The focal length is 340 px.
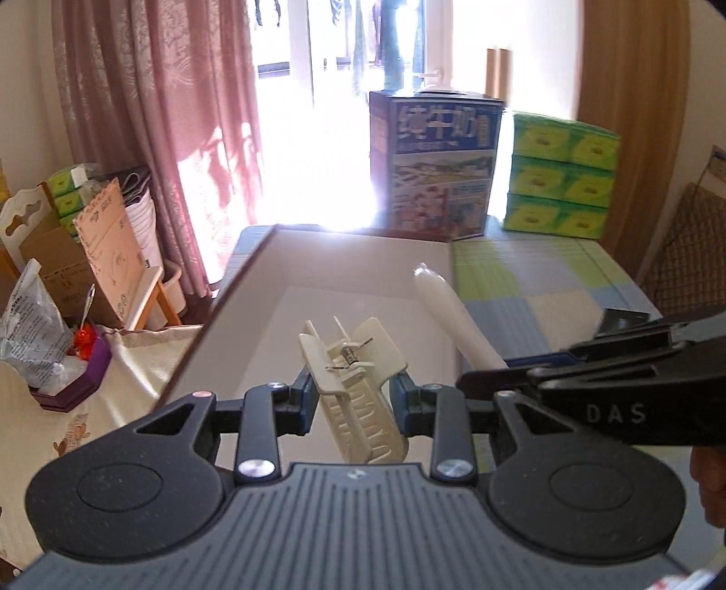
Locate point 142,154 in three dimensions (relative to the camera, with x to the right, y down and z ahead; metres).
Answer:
(-0.968, -0.605, 1.220)

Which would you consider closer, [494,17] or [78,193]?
[494,17]

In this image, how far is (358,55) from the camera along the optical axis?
1513 mm

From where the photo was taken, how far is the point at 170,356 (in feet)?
2.494

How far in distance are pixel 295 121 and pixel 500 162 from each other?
1147 mm

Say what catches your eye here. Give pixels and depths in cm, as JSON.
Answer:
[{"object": "white handle", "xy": [454, 318], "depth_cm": 16.9}, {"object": "blue milk carton box", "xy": [434, 168], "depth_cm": 51.9}]

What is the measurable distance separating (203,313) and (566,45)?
180.6 cm

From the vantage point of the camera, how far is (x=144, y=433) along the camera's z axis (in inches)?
2.64

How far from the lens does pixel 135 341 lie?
2.613 feet

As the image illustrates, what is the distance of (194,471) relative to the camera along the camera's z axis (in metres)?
0.054

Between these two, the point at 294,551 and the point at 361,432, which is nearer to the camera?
the point at 294,551

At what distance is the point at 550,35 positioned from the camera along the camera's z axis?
54.6cm

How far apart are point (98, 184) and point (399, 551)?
4.454 ft

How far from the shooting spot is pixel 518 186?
602 millimetres

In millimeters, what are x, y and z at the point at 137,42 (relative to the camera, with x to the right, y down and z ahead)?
(-885, -995, 870)

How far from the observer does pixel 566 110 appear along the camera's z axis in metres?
0.597

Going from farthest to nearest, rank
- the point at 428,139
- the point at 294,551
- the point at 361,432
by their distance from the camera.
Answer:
the point at 428,139 > the point at 361,432 > the point at 294,551

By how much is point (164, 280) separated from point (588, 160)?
1718 mm
